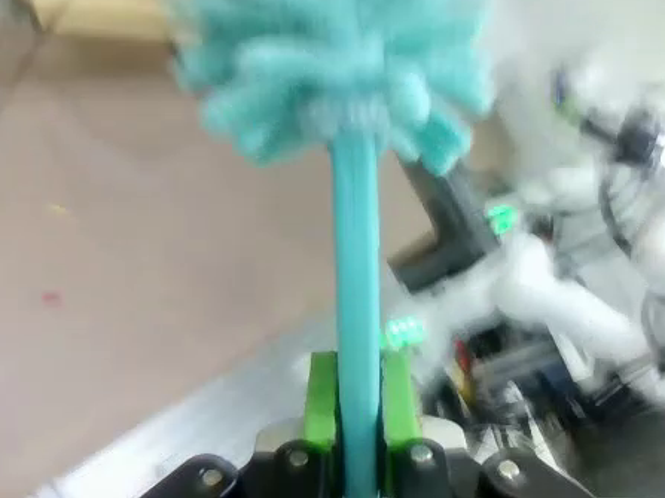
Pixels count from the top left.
Does the fluffy turquoise duster at column 329, row 15 lie farther from the camera than the point at column 228, row 193?
Answer: No.
Depth to the point at column 491, row 204, please.
Answer: Approx. 225.5 centimetres.
For my depth test, please say which of the point at column 146, row 405 and the point at column 482, row 170 is the farther object.
Answer: The point at column 482, row 170.
Is the point at column 521, row 153 more in the foreground than the point at column 46, row 353?
Answer: No.
Guess how far the point at column 200, row 128 is from the lens.
Answer: Approx. 84.1 centimetres.
How far does the fluffy turquoise duster at column 329, row 15 sit from the point at column 200, row 128?
Answer: Approx. 78.0 centimetres.
